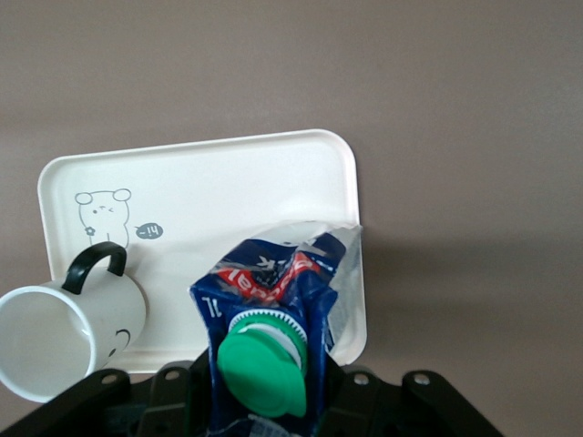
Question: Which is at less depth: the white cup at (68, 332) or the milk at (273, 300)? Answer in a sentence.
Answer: Pretty sure it's the milk.

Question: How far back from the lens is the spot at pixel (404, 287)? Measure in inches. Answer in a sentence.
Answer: It's about 12.7 inches away.

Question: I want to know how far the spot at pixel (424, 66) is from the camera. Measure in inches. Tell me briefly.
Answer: Roughly 11.9 inches.

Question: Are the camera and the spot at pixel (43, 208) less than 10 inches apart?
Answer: No.

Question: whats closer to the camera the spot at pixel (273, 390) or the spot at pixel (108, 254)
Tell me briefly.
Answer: Closer: the spot at pixel (273, 390)

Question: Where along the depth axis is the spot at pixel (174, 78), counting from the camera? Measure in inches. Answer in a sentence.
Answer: I'd say 13.0 inches.

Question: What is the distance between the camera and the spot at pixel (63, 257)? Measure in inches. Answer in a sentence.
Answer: I'd say 14.1 inches.

